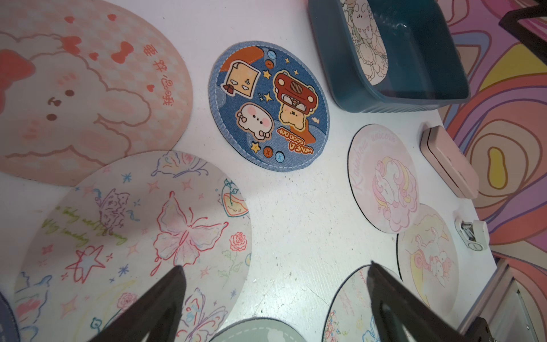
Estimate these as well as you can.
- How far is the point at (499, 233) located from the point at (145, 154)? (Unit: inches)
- About 29.8 in
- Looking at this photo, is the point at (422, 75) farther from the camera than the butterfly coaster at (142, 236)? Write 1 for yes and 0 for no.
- 1
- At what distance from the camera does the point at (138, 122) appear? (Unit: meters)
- About 0.191 m
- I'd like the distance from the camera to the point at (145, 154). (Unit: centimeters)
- About 18.7 cm
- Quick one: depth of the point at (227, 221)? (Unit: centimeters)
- About 20.8 cm
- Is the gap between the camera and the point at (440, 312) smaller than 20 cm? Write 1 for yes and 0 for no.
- 0
